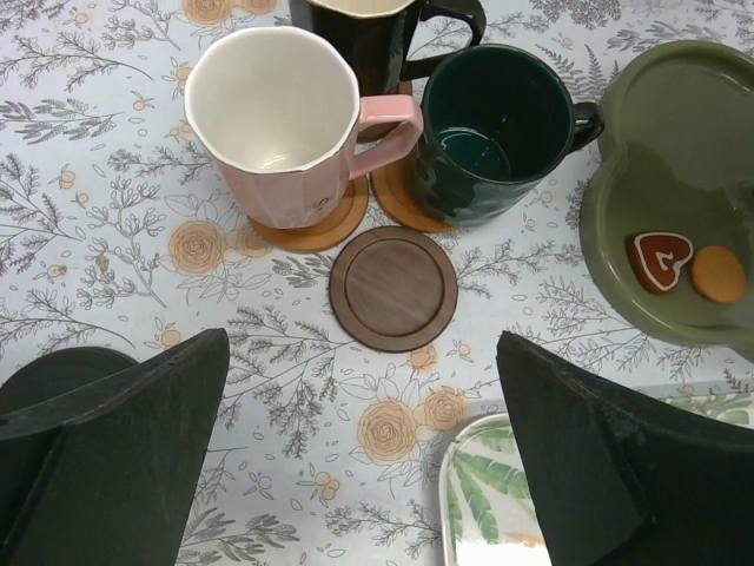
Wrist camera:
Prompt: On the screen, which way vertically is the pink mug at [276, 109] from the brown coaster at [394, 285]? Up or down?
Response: up

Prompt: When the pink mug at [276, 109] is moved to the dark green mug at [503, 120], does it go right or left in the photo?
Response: right

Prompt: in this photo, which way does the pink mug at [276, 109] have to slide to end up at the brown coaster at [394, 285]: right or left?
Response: right

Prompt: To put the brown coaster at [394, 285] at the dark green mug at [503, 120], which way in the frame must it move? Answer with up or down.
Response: up

